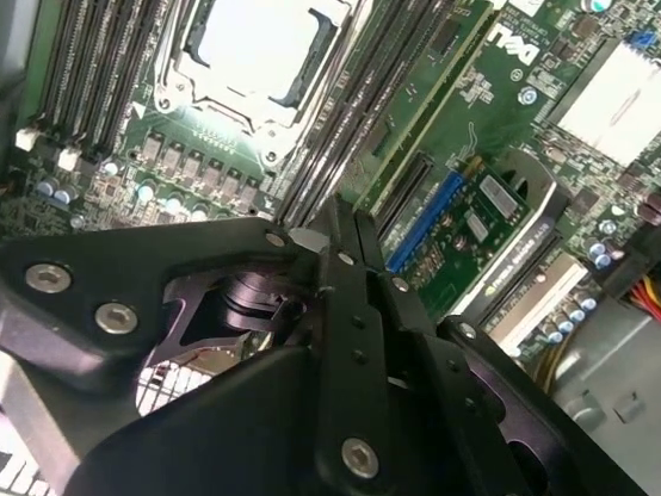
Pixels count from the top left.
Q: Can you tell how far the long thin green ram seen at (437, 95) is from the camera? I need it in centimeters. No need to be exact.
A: 22 cm
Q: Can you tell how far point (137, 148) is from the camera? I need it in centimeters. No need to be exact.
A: 23 cm
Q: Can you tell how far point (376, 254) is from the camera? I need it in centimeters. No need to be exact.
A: 15 cm
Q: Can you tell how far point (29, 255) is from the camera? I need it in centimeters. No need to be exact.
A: 7 cm
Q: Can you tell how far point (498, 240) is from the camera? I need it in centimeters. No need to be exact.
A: 18 cm
